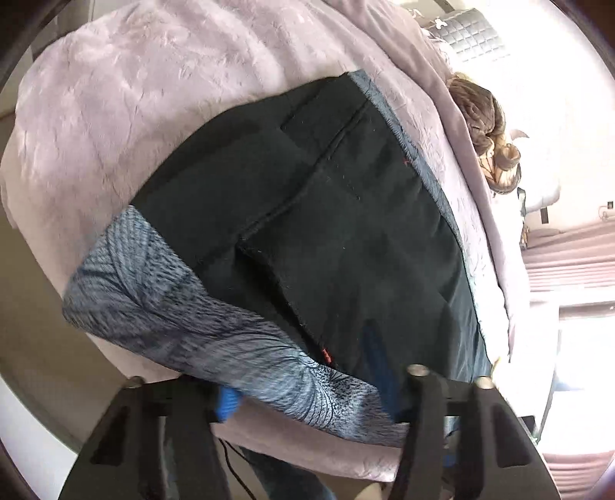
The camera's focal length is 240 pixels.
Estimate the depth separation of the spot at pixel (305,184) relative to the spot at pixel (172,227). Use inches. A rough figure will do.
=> 2 inches.
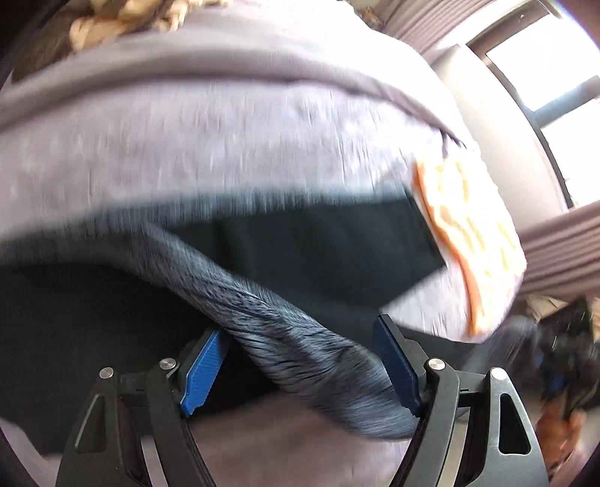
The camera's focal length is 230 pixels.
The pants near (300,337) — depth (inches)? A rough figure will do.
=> 5 inches.
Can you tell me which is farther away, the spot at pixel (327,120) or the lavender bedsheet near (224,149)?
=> The spot at pixel (327,120).
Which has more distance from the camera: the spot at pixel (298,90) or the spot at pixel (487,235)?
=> The spot at pixel (487,235).
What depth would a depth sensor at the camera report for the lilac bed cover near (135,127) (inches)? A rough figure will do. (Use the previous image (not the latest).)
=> 4 inches.
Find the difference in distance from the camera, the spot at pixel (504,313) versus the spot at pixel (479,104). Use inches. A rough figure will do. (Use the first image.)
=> 8 inches.
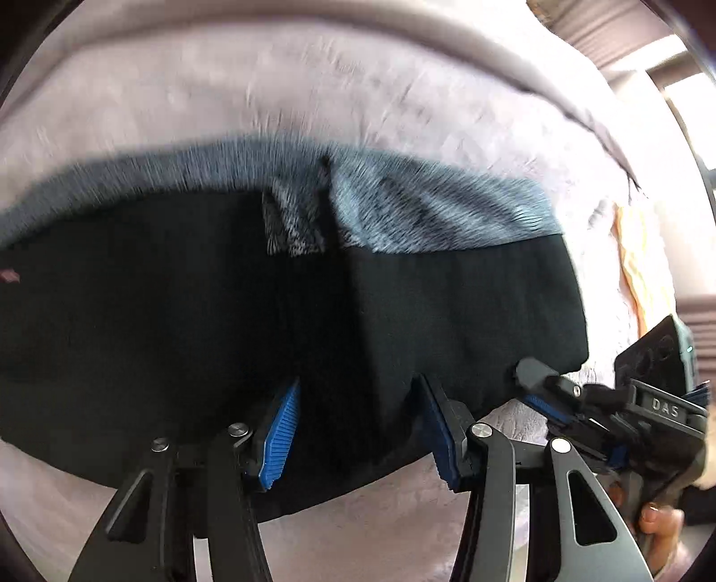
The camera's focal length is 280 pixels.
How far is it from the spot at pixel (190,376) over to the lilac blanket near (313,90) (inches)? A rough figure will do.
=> 8 inches.
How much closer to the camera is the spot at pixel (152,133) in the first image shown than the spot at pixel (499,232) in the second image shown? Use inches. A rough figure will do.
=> 12 inches.
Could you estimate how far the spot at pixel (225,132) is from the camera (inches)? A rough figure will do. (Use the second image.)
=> 8 inches.
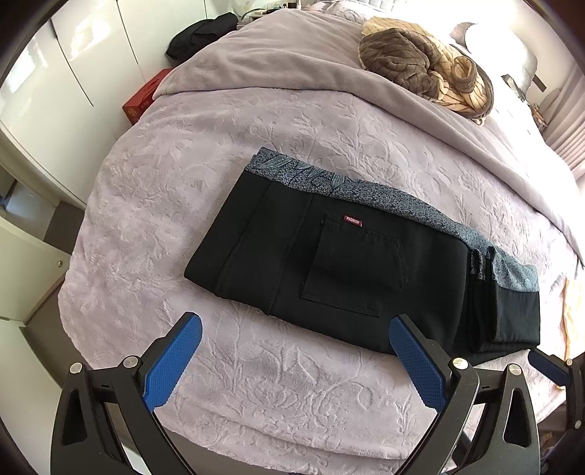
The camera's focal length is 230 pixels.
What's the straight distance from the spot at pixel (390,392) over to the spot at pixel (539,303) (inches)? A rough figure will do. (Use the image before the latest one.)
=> 6 inches.
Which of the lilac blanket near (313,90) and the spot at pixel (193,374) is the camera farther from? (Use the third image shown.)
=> The lilac blanket near (313,90).
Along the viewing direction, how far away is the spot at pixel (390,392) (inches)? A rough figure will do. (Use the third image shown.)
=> 5 inches.
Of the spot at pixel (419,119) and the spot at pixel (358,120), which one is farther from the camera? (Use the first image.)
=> The spot at pixel (419,119).
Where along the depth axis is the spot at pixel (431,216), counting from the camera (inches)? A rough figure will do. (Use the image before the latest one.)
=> 6 inches.
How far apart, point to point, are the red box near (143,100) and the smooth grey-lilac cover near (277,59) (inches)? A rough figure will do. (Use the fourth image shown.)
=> 40 inches.
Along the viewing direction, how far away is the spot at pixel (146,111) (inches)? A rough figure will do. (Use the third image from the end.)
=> 7 inches.
